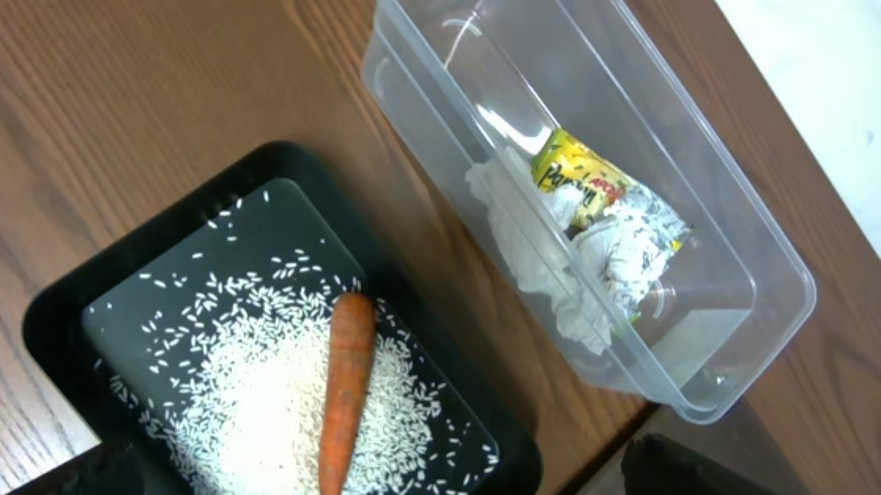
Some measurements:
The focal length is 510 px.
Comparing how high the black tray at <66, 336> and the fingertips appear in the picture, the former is higher.
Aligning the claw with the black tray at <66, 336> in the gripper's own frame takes 18.2 centimeters left and 8.6 centimeters down.
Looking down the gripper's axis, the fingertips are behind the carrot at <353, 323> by 19.9 centimeters.
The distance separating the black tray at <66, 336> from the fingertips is 27.1 centimeters.
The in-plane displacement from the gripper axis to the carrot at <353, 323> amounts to 1.6 centimeters left and 8.7 centimeters down.
